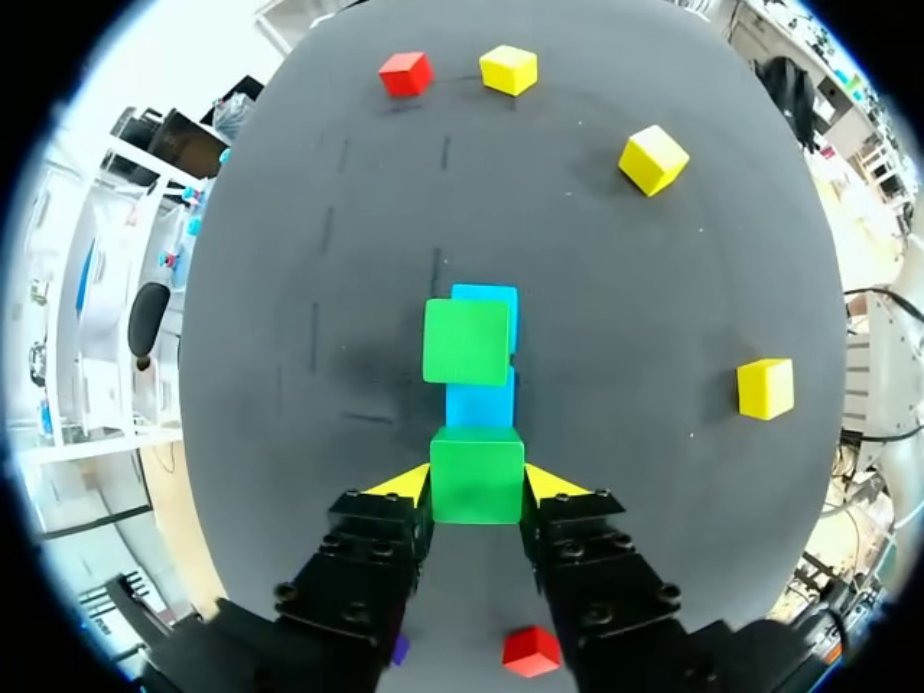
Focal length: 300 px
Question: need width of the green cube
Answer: Around 3.0 cm, I'd say.

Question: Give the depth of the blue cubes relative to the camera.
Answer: About 13.4 cm from the camera.

